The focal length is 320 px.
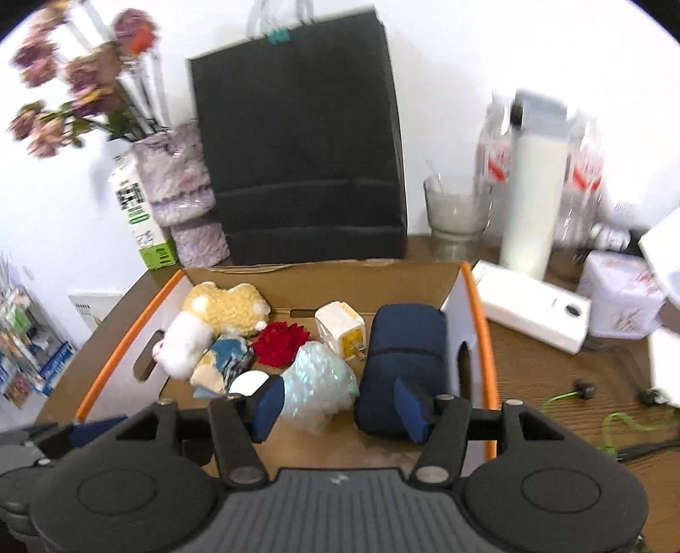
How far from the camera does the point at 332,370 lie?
242 millimetres

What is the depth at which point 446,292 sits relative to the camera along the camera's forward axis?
303 millimetres

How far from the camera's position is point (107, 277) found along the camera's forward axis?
74.5cm

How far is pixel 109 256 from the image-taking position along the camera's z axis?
68.5 cm

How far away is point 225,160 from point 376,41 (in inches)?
9.19

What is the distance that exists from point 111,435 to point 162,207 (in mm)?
434

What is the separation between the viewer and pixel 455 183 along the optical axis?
38.8 centimetres

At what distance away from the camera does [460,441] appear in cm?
6.8

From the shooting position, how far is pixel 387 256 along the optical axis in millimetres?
394

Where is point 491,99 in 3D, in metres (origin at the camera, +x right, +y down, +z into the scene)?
(0.194, -0.269, 0.317)

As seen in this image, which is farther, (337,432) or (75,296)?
(75,296)

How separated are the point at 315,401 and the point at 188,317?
175 millimetres

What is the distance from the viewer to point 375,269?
0.995ft

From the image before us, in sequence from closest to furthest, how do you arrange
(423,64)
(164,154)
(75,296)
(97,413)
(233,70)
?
1. (97,413)
2. (233,70)
3. (423,64)
4. (164,154)
5. (75,296)

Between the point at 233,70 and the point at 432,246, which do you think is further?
the point at 432,246

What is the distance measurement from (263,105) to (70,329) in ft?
4.748

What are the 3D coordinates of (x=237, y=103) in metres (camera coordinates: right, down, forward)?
(-0.126, -0.240, 0.306)

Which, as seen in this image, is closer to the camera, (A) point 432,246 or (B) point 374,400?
(B) point 374,400

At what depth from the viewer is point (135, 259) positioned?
0.663 m

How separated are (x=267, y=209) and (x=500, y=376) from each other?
13.18 inches

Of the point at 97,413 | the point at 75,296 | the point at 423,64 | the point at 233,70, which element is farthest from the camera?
the point at 75,296

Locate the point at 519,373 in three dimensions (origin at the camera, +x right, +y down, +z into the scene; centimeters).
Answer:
(16.3, 6.2, 25.6)

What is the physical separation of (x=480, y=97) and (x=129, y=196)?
22.07 inches
